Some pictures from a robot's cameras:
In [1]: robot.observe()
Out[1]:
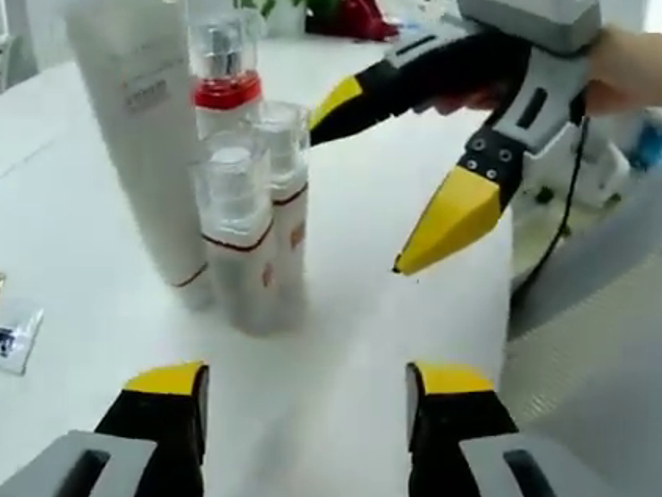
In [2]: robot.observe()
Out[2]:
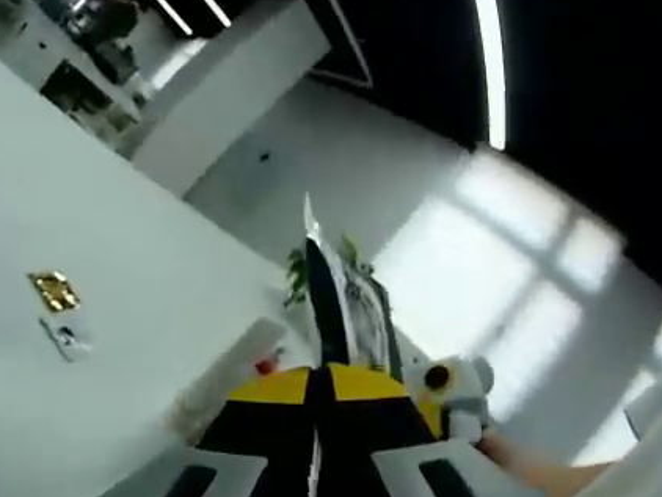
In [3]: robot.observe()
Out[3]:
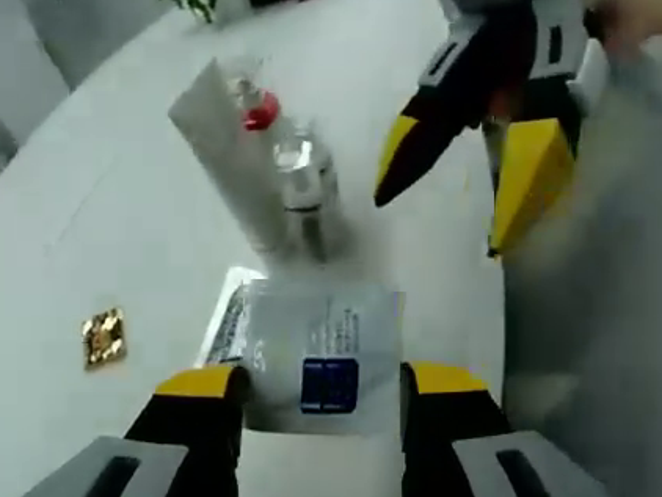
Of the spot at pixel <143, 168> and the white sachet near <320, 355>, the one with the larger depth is the spot at pixel <143, 168>.
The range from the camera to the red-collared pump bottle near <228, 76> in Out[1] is 5.8 inches.
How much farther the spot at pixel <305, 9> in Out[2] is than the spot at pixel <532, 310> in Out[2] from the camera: 16.5 inches.
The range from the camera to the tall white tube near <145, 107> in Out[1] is 4.3 inches.
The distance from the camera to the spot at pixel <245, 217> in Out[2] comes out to 134.2 inches.
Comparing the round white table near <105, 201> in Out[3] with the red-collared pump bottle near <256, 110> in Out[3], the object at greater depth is the round white table.
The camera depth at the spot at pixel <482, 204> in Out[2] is 104.1 inches.
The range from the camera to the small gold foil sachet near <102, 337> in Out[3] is 11.5 inches.
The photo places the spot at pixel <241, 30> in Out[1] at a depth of 5.5 inches.
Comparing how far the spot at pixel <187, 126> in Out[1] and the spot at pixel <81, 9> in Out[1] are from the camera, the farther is the spot at pixel <187, 126> in Out[1].
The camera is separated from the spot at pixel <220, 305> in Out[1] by 7.6 inches.
